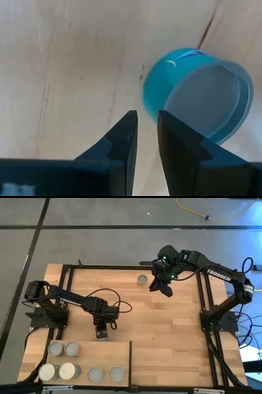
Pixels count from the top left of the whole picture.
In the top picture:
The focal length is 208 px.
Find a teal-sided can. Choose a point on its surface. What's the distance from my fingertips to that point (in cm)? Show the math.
Where the fingertips would meet: pixel (145, 119), depth ≈ 11.0 cm
Teal-sided can: pixel (199, 101), depth ≈ 13.5 cm
Forward = object depth − fingertip depth = 13.5 − 11.0 = 2.5 cm
Right of the fingertips ≈ 3.7 cm
Down from the fingertips ≈ -0.7 cm
Straight-line distance = √(forward² + right² + down²) = √(2.5² + 3.7² + (-0.7)²) = 4.5 cm
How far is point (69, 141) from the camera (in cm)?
14.6
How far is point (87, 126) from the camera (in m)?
0.146
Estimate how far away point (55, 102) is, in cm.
13.2
